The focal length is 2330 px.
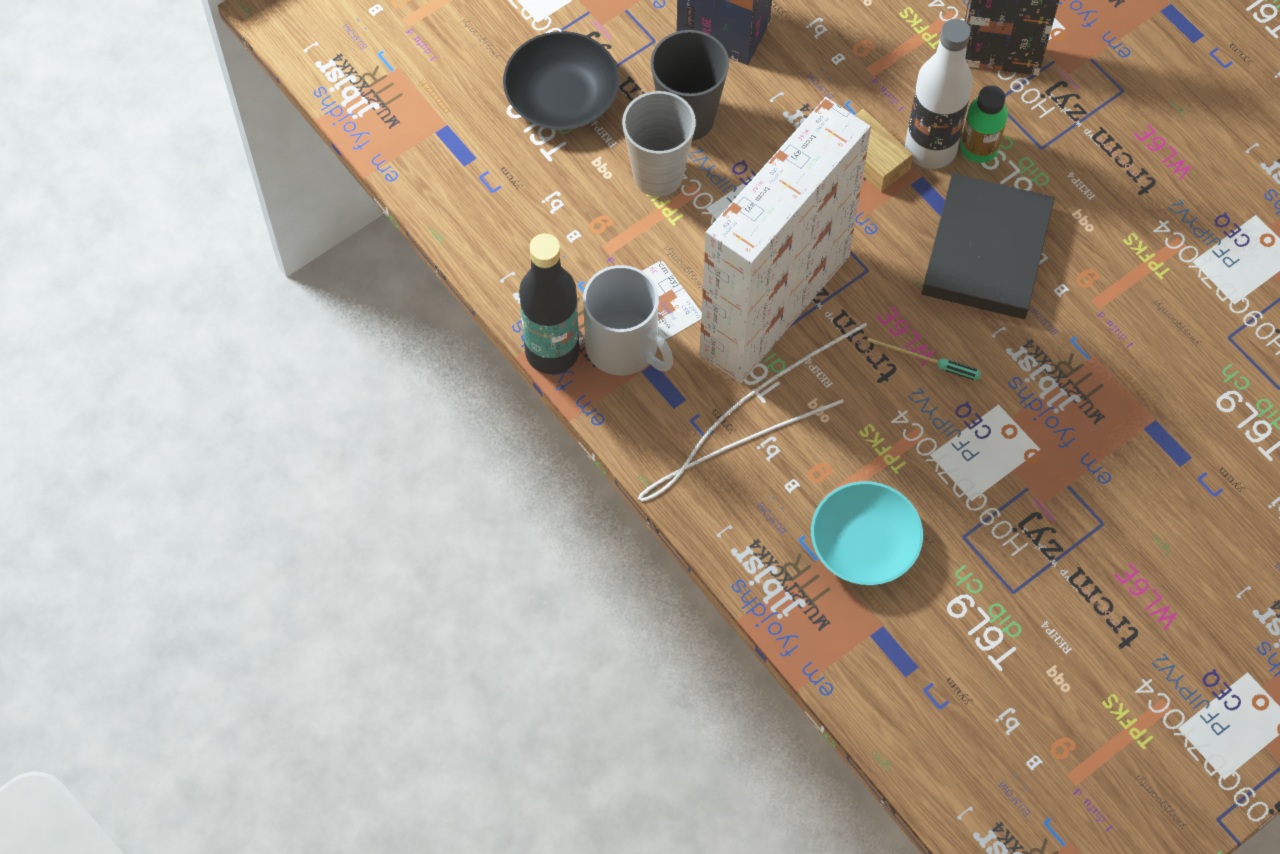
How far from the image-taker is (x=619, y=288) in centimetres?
253.3

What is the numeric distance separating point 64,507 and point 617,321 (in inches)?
39.87

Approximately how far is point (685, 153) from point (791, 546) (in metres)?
0.45

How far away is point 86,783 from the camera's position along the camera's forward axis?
303.6 cm

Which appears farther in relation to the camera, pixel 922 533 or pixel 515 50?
pixel 515 50

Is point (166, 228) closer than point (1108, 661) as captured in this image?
No

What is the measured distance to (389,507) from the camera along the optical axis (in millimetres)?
3201

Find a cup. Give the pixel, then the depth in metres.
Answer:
(692, 73), 2.665 metres

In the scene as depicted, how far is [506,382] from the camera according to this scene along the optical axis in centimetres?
328.1

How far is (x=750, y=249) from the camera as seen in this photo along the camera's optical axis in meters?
2.31

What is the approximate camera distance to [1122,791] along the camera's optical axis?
7.728ft

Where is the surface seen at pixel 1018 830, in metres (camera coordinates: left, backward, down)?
(-0.379, -2.339, 0.404)

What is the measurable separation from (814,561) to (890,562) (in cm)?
8.0

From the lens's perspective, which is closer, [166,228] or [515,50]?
[515,50]

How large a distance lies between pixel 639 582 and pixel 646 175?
740 millimetres

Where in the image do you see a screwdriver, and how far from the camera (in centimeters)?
(941, 362), 254.6 centimeters

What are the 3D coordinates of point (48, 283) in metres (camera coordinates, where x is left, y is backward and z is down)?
(0.848, -3.347, -0.206)

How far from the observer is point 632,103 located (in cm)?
256.8

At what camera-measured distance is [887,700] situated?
2.40 m
